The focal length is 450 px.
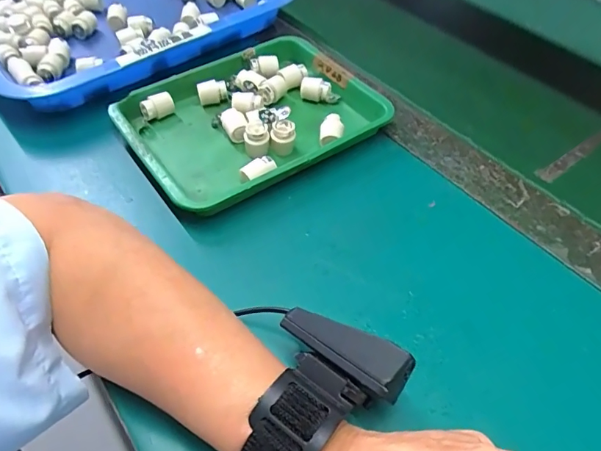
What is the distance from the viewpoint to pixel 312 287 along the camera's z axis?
319 mm

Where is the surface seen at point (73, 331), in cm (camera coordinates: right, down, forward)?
(-11.6, 5.4, 22.2)

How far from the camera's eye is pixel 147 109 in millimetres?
405

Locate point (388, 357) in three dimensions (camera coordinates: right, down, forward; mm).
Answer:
(44, 67, 228)

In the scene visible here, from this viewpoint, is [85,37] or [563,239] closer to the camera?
[563,239]

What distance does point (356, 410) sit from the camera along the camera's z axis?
0.237 meters

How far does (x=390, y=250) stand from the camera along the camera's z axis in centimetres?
33.5

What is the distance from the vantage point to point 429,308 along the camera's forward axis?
30.6cm

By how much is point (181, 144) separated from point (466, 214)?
25.1 centimetres

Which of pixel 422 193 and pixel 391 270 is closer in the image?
pixel 391 270

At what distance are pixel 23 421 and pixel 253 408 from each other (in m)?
0.107

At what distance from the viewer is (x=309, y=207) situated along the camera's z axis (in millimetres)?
359

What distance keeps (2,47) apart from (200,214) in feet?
1.037

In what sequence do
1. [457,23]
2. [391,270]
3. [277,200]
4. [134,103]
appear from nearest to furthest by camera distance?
[391,270] < [277,200] < [134,103] < [457,23]

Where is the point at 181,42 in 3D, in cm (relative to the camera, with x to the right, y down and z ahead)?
(-11.7, -17.9, 44.0)

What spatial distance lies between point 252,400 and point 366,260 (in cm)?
15.4

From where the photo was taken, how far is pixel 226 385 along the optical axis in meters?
0.208

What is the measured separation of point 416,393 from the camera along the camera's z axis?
26.7cm

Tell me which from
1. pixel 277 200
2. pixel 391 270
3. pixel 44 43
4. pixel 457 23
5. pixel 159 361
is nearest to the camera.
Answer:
pixel 159 361

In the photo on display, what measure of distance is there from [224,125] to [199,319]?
0.217 meters

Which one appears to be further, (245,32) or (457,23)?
(457,23)

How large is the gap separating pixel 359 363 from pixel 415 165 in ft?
0.723

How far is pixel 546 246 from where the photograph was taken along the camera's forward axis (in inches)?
13.58
